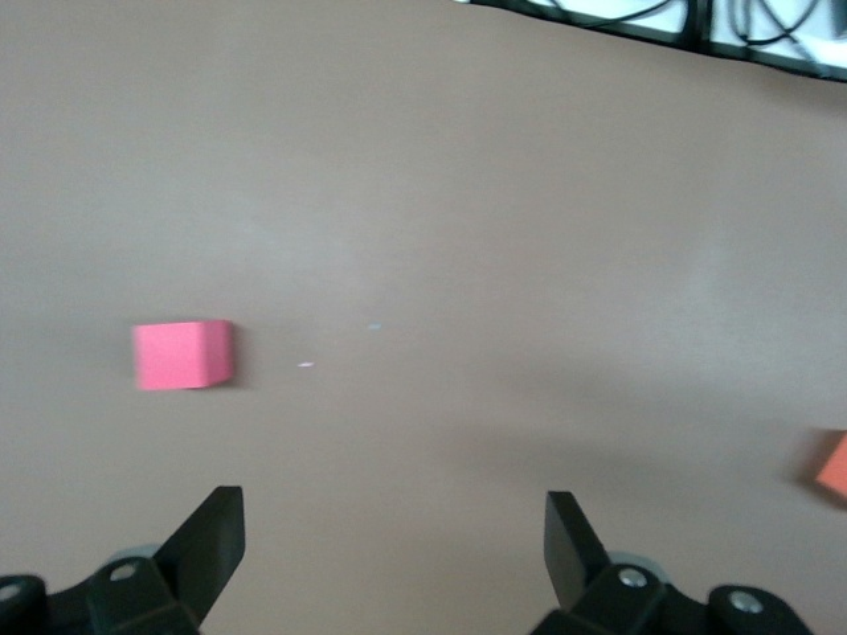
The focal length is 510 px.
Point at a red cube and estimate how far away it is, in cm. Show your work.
Position in the image: (184, 355)
Opposite edges: (182, 322), (186, 389)
Size in pixels = √((186 - 182)² + (389 - 322)²) = 67 px
Actual size ≈ 6.1 cm
Depth = focal length · actual size / size in pixels = 510 · 6.1 / 67 = 46.4 cm
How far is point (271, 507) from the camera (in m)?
0.52
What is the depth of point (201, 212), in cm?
51.5
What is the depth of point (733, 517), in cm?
51.3
